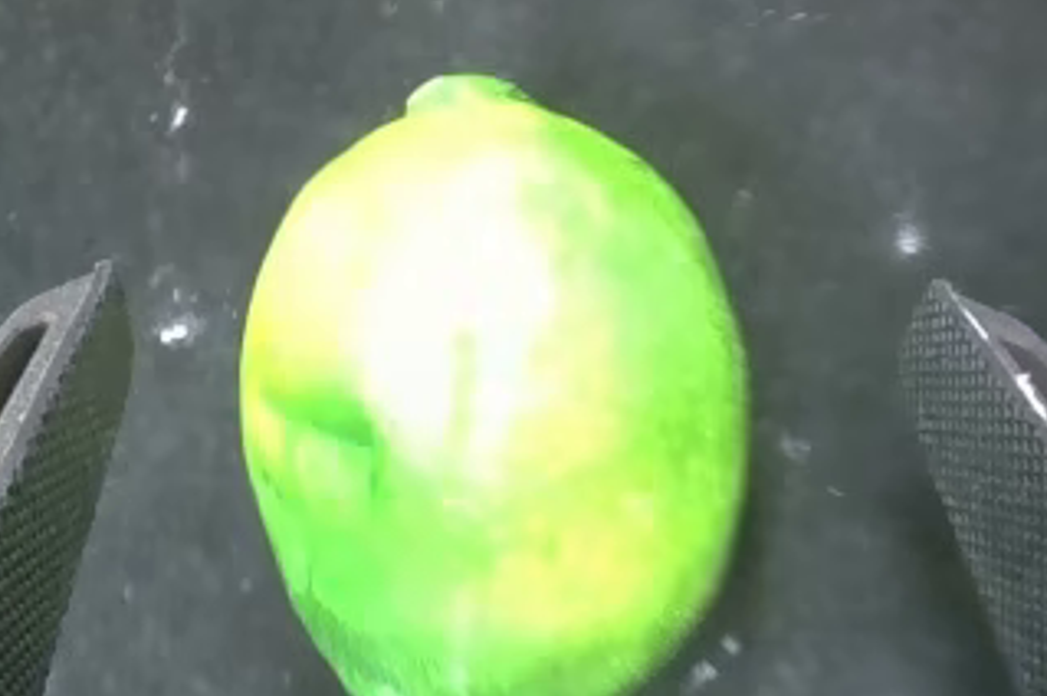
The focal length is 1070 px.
the green lemon-shaped fruit at (x=497, y=392), width
=> 63 millimeters.
How far away does the green lemon-shaped fruit at (x=497, y=392) sit from the point where this was shot?
=> 111 millimeters.
